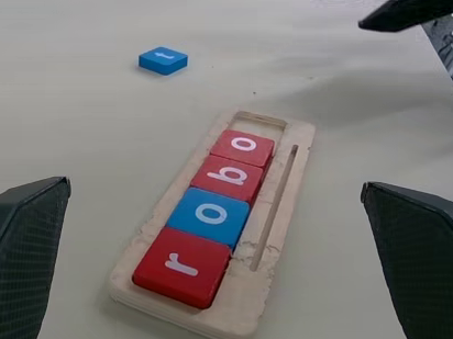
the blue block at (205, 214) measured width: 3 centimetres
Euclidean the narrow groove at (295, 148)–the blue block at (205, 214): 10 centimetres
